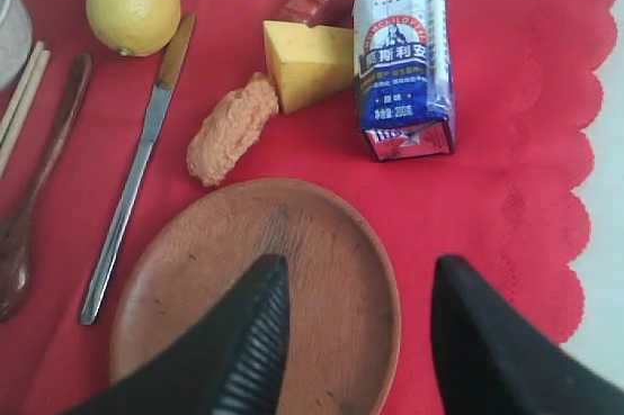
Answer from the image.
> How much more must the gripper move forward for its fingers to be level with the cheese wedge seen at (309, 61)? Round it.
Still 20 centimetres.
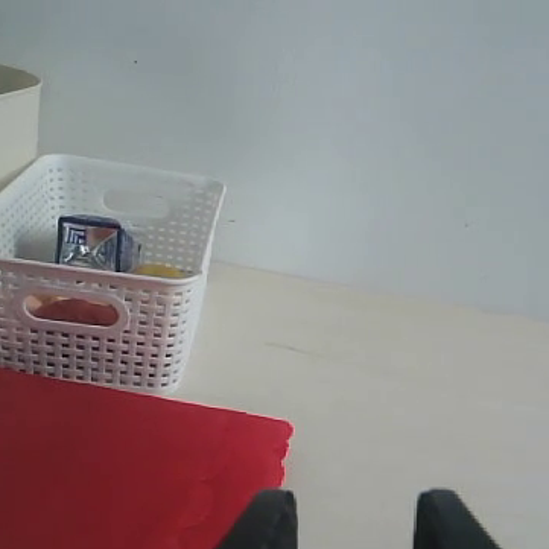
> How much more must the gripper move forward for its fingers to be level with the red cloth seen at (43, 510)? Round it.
Still 22 centimetres.
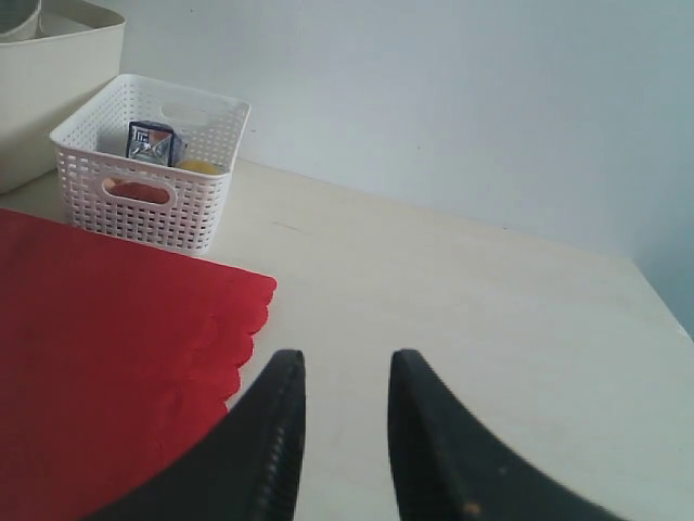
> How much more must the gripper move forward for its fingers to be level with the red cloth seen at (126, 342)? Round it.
Still 23 centimetres.
